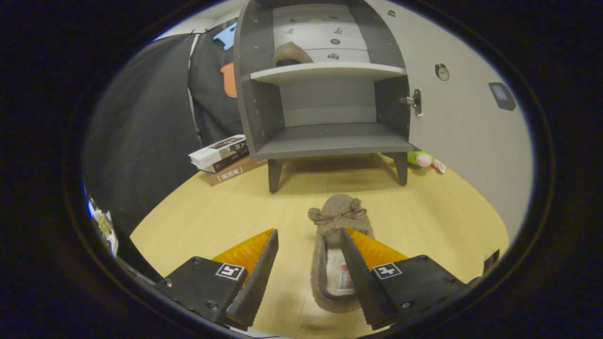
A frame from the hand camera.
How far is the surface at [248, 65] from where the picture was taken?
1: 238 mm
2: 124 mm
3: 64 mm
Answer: 1
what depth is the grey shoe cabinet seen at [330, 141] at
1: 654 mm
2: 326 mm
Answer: 2
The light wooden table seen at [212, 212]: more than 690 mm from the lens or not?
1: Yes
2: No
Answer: 2
